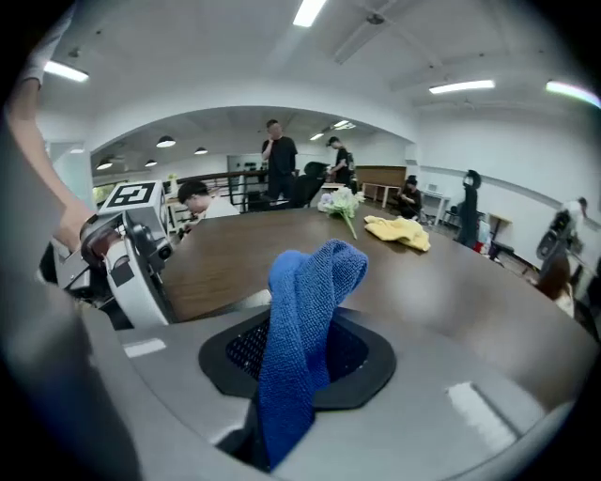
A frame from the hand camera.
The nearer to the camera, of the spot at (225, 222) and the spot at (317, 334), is the spot at (317, 334).
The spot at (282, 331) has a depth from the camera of 0.073 metres.
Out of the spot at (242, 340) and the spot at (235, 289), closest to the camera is the spot at (242, 340).
